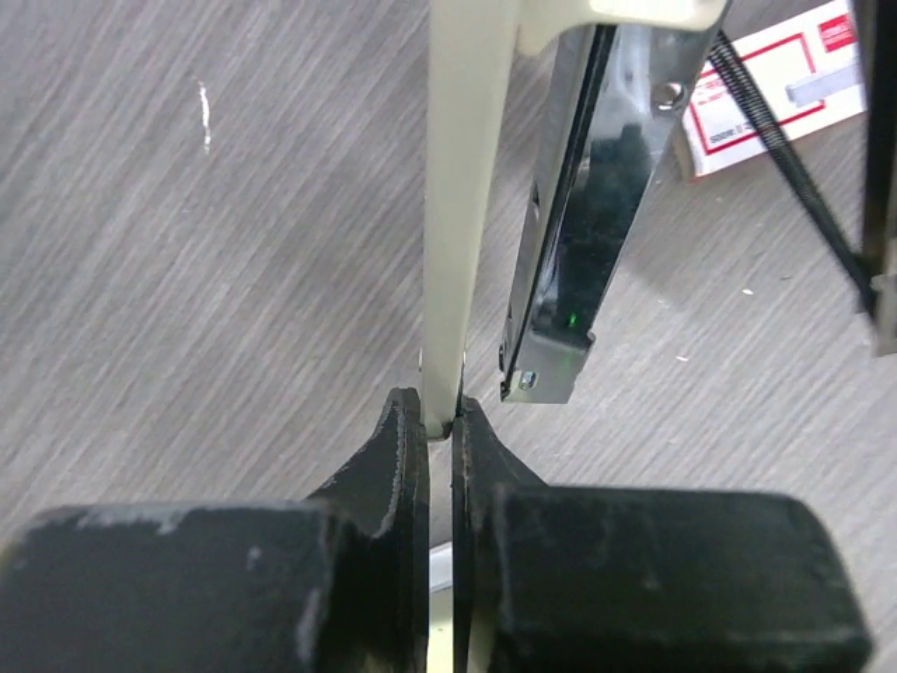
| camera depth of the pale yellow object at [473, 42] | 5.3 cm |
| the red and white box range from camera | 18.4 cm |
